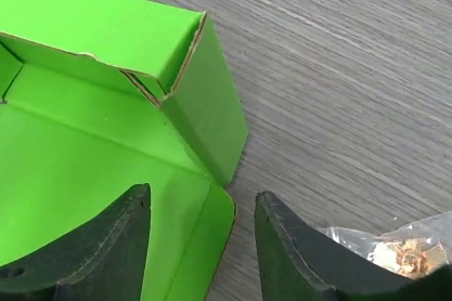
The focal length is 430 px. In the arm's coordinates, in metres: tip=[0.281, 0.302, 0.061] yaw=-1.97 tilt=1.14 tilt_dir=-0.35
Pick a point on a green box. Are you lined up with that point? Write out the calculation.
Green box: at (112, 82)
Where the gripper would land if lowered vertically: (209, 206)
Error right in the image ≈ -0.042 m
Error up in the image ≈ 0.054 m
Image right, in the arm's axes = (cos(yaw), sin(yaw)) = (cos(-1.97), sin(-1.97)) = (-0.389, -0.921)
Image up, in the arm's axes = (-sin(yaw), cos(yaw)) = (0.921, -0.389)
Move = error right · image right + error up · image up = -0.042 · (-0.389, -0.921) + 0.054 · (0.921, -0.389) = (0.066, 0.018) m
New position = tip + move = (0.281, 0.302) + (0.066, 0.018) = (0.347, 0.320) m
Length of the move = √(0.066² + 0.018²) = 0.068 m
Lined up (within 0.02 m)? 0.068 ≥ 0.02, so no
